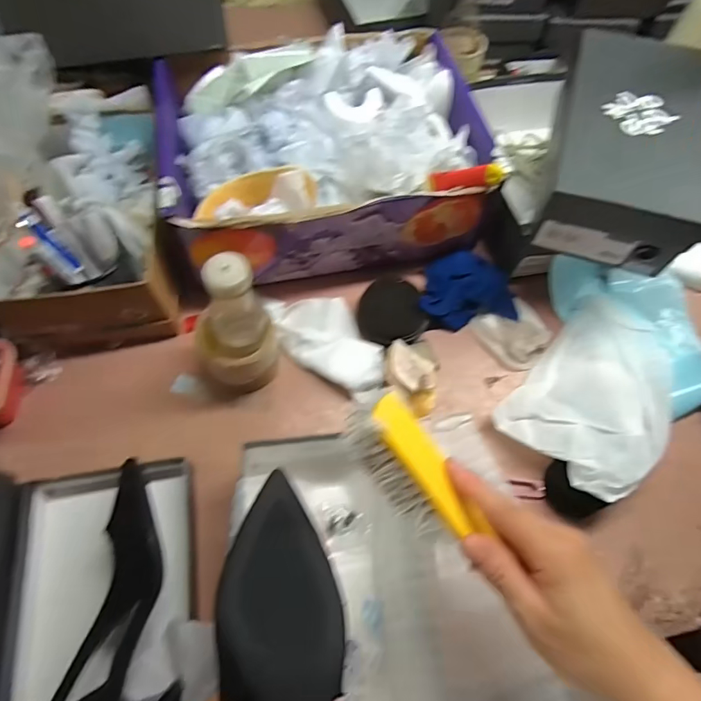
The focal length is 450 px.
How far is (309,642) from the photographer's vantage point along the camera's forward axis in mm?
260

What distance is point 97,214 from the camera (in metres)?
0.507

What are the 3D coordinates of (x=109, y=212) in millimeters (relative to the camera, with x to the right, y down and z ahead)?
(-287, -164, 539)

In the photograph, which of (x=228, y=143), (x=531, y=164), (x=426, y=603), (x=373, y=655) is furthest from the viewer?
(x=531, y=164)

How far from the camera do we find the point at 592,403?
0.547m

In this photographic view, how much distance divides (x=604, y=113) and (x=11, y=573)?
786 millimetres

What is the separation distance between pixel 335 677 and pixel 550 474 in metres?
0.349

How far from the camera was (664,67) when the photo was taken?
54.8cm

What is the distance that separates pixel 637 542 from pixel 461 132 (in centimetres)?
53.9

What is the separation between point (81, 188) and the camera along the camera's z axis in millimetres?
579

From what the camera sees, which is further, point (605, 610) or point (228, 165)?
point (228, 165)

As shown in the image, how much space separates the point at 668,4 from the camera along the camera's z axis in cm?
77.6

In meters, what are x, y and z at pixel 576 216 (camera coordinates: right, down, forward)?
(0.244, -0.145, 0.490)

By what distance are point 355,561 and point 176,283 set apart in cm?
38.5

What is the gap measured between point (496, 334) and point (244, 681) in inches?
19.03

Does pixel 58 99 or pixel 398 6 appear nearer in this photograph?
pixel 58 99

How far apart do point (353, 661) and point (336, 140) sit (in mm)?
571

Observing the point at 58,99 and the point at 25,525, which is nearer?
the point at 25,525

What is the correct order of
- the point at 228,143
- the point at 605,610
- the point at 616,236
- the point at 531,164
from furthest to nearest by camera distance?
1. the point at 531,164
2. the point at 228,143
3. the point at 616,236
4. the point at 605,610

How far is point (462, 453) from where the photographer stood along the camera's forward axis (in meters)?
0.426

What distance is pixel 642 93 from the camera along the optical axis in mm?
532

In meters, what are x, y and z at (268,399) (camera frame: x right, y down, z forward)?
(-0.102, 0.060, 0.558)

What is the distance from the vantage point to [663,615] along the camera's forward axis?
18.24 inches
